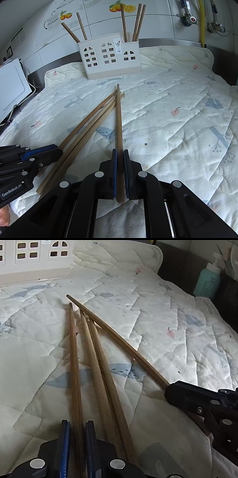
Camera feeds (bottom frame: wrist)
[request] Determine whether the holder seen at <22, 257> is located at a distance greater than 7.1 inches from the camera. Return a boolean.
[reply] true
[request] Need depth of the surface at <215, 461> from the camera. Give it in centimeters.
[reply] 12.7 centimeters
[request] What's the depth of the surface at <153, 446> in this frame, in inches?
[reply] 4.9 inches
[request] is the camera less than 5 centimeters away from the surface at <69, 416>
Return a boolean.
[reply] false
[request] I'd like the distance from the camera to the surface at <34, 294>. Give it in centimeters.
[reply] 26.1 centimeters
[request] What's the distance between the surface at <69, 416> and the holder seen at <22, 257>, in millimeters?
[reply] 284 millimeters
